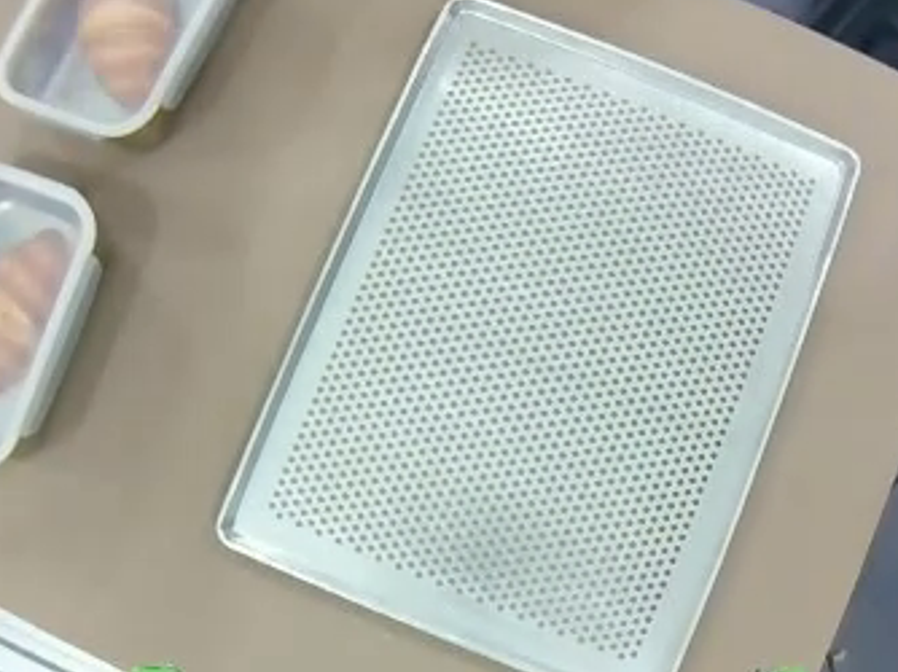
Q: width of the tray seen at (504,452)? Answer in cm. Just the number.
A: 30.9
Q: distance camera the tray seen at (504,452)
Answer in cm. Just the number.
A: 61.9
